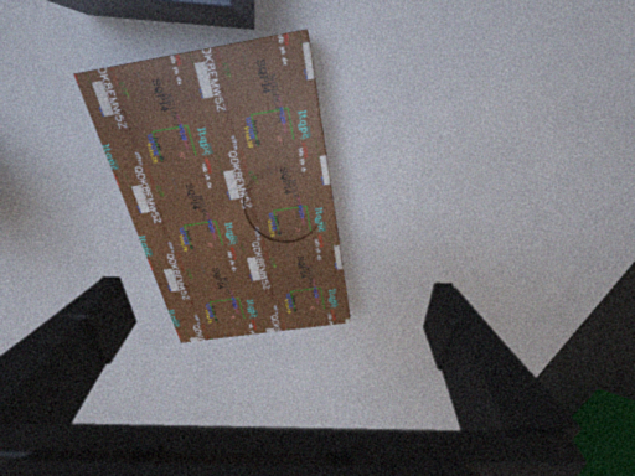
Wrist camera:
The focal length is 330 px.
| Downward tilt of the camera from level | 67° |
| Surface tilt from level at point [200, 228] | 0° |
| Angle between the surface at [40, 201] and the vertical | 90° |
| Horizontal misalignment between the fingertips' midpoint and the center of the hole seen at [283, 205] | 9mm |
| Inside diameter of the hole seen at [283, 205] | 47mm |
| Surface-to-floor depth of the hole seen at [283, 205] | 3mm |
